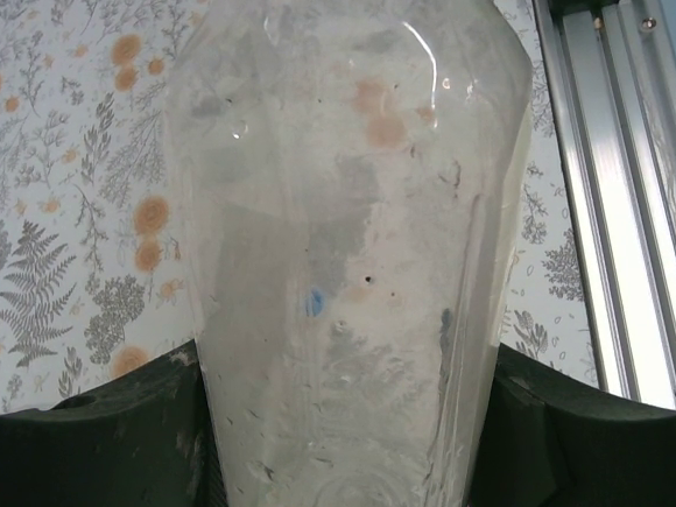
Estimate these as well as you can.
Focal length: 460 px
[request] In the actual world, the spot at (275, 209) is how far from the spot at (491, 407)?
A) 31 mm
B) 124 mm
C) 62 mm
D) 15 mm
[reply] C
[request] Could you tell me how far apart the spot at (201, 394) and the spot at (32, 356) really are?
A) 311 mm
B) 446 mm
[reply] B
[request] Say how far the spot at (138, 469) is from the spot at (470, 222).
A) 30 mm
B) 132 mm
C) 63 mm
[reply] C
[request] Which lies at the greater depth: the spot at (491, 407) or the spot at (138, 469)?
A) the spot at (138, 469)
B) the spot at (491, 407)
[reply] B
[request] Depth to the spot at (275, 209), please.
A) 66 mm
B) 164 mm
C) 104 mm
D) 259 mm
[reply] A
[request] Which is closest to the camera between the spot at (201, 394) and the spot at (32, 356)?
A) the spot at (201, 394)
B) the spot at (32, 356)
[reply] A
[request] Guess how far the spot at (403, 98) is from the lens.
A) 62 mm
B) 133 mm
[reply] A
